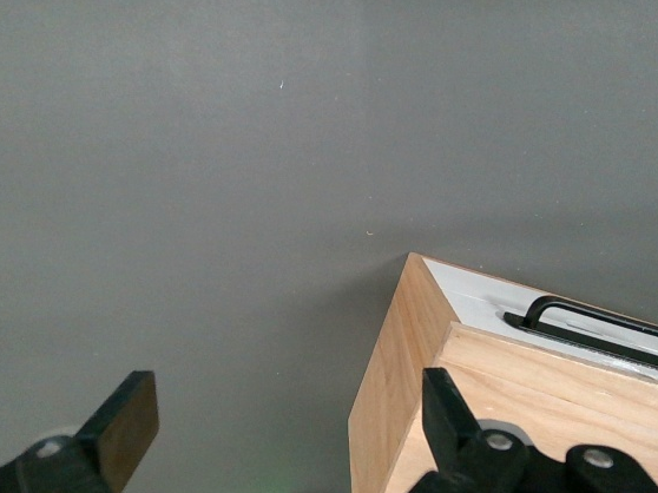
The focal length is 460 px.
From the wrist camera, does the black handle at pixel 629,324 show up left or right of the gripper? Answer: right
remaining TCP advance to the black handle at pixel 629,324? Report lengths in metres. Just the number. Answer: 0.247
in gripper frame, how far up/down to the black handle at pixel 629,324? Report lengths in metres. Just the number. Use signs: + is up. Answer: -0.049
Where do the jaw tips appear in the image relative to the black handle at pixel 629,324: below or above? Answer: below
